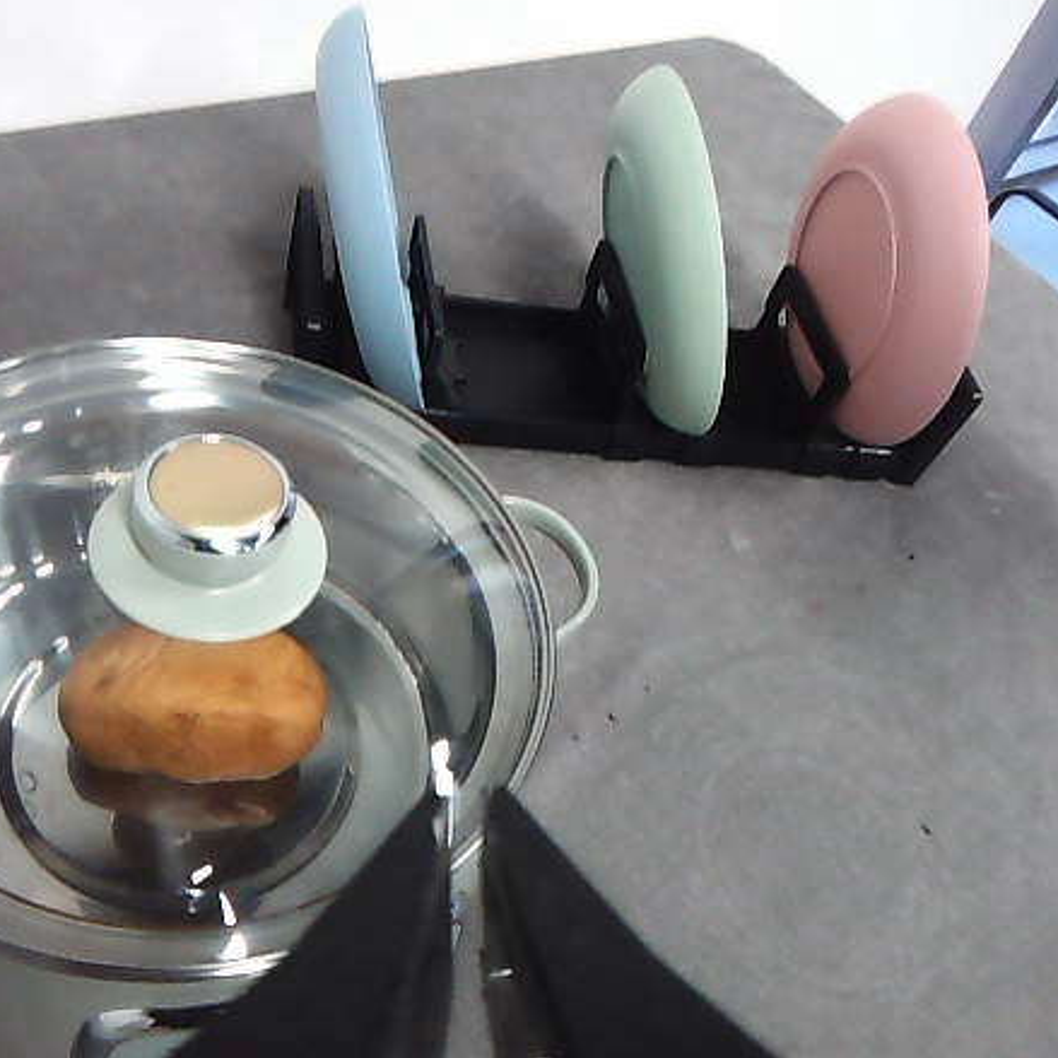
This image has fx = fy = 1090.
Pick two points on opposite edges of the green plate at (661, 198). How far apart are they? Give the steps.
Physical size: about 19.3 cm
Opposite edges: (643, 75), (688, 431)
Size in pixels = sqrt((688 - 643)^2 + (431 - 75)^2) = 359 px
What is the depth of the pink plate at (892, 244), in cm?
61.9
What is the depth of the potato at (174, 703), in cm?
38.1
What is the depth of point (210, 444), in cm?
32.9
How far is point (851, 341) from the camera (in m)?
0.637
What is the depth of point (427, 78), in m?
0.905
